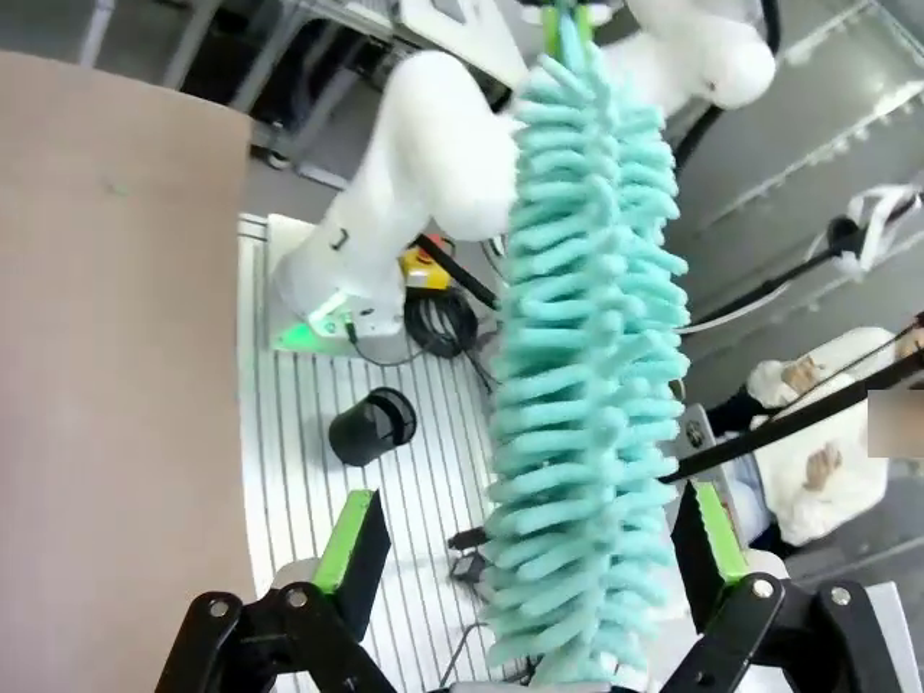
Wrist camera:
true length of the black cylinder = 102 mm
the black cylinder_width = 61 mm
